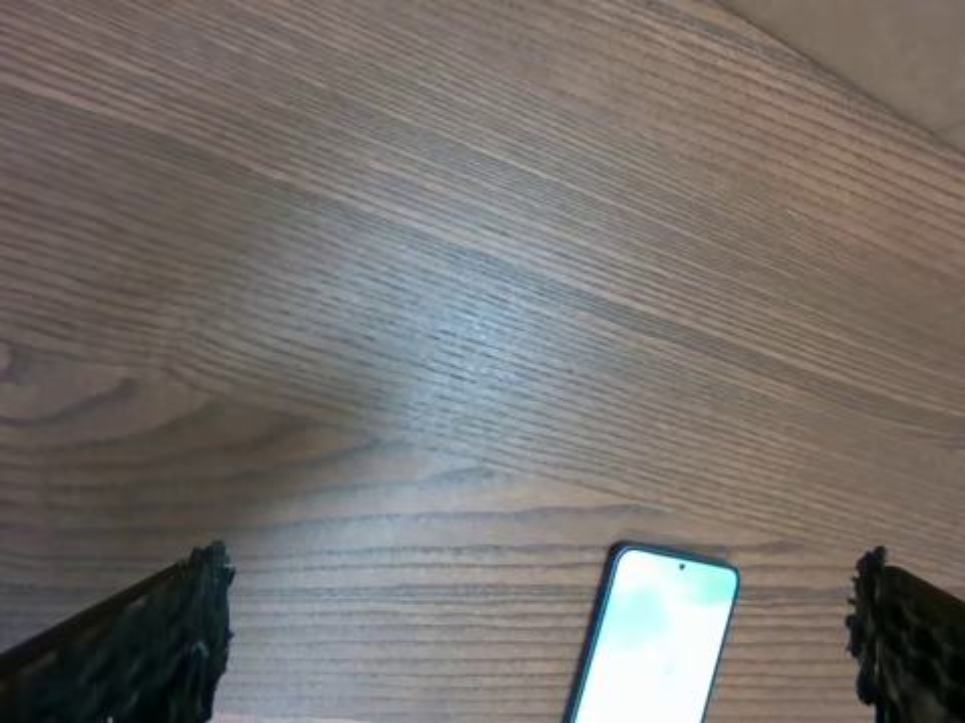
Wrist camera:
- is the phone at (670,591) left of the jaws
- No.
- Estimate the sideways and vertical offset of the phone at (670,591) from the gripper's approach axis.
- Right: 61 millimetres / down: 173 millimetres.
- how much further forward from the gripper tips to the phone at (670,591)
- 171 millimetres.
